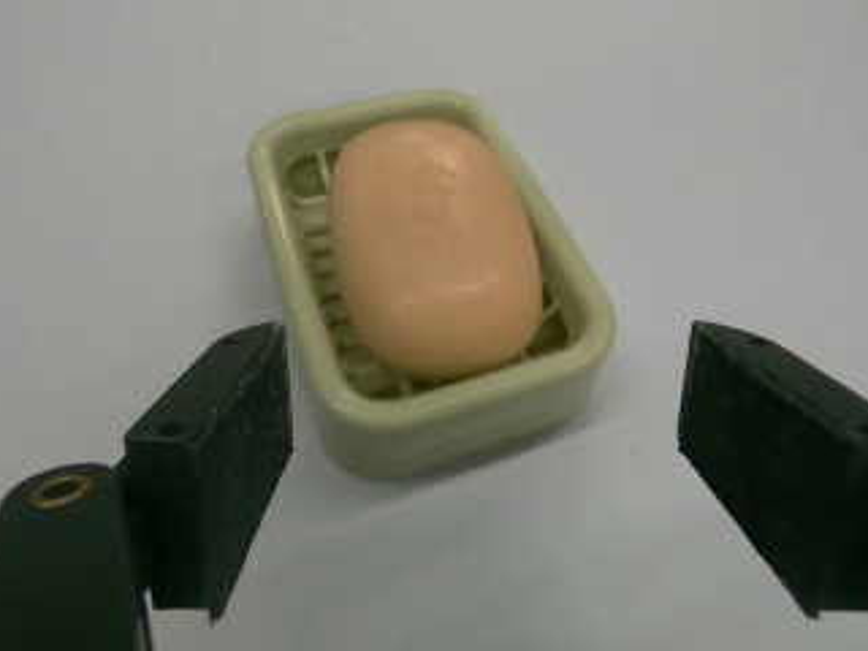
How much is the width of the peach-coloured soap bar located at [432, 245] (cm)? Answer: around 5.4 centimetres
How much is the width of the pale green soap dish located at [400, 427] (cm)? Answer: around 8.3 centimetres
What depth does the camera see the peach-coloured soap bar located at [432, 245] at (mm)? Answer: around 155 millimetres
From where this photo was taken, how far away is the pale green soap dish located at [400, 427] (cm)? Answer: around 14.3 centimetres
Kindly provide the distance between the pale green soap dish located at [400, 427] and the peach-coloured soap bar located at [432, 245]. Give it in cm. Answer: around 4.8 centimetres
